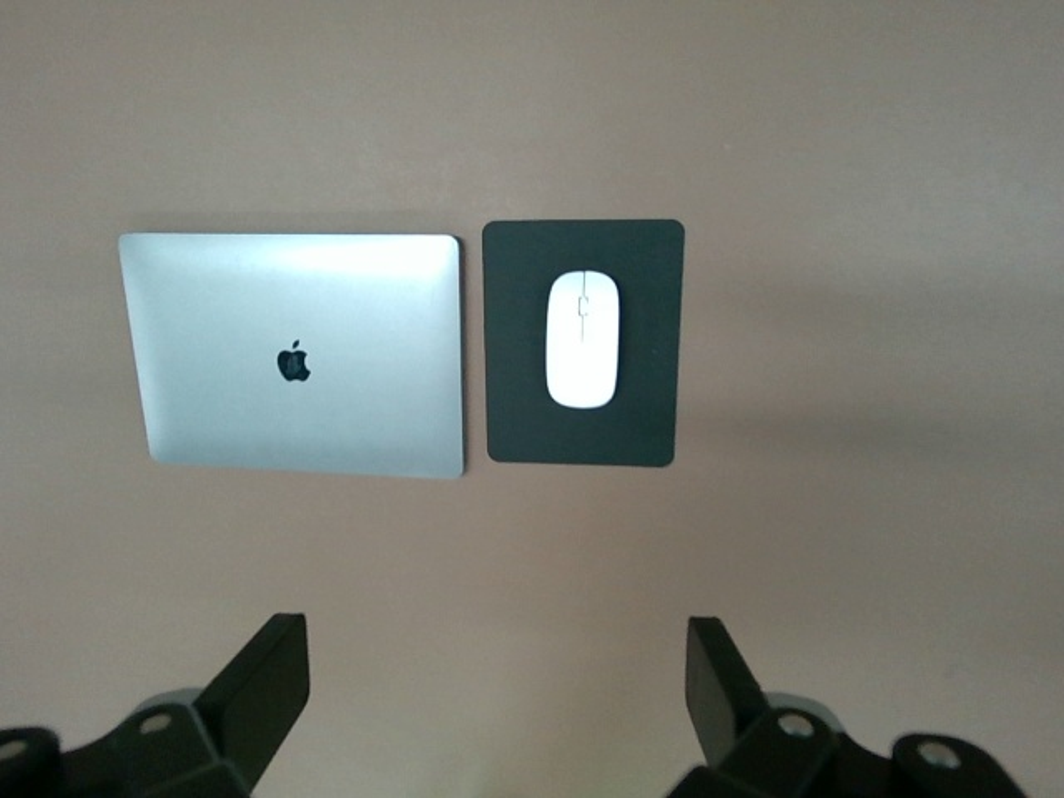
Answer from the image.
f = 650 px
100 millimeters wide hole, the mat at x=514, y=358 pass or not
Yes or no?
no
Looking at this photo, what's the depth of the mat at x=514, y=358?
Depth: 0.552 meters.
